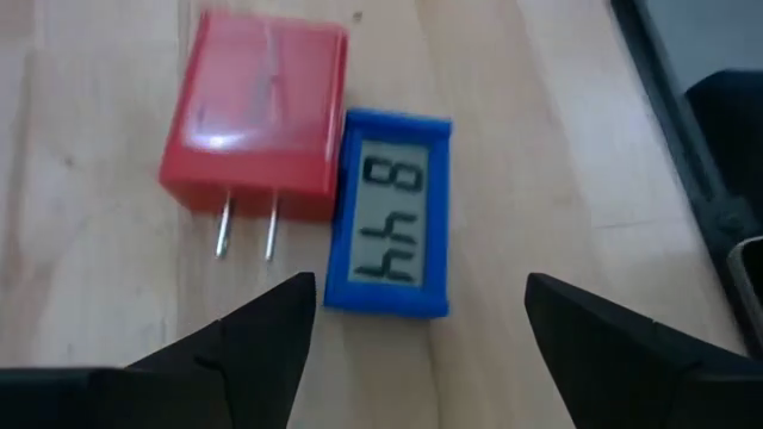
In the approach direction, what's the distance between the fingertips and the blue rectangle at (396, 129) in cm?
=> 2.1
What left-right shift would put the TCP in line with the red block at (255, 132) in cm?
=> left by 4.2
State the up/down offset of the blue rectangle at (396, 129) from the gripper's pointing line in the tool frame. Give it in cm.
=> up by 4.1
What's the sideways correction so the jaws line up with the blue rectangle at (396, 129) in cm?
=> left by 0.7
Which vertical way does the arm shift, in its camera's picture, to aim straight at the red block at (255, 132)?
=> up
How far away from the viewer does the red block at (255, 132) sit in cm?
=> 9.6
